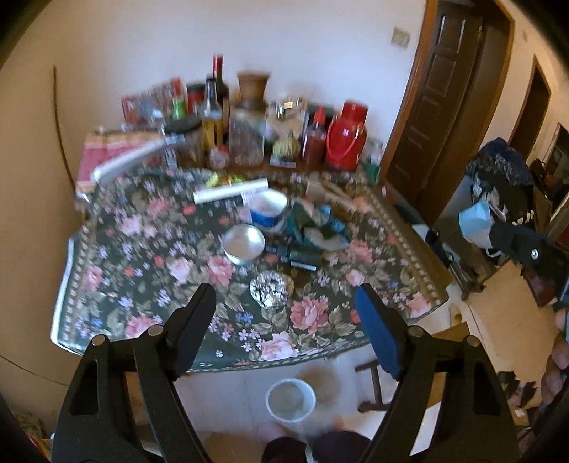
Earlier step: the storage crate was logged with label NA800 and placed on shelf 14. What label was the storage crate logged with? The storage crate was logged with label NA800.
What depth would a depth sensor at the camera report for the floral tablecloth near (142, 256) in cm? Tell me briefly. Estimated at 33.1 centimetres.
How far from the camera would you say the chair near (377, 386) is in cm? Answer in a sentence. The depth is 65.0 centimetres.
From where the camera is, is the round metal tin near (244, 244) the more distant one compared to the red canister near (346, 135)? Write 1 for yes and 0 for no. 0
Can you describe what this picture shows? Two black gripper fingers reach toward a table with a dark floral cloth, holding small items in the middle and bottles and containers along the back, with an open wooden door to the right.
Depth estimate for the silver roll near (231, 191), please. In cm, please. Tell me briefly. Roughly 42.5 centimetres from the viewpoint.
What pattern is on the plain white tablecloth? It isn't plain white; it's dark with pink flowers.
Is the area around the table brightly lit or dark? Brightly lit
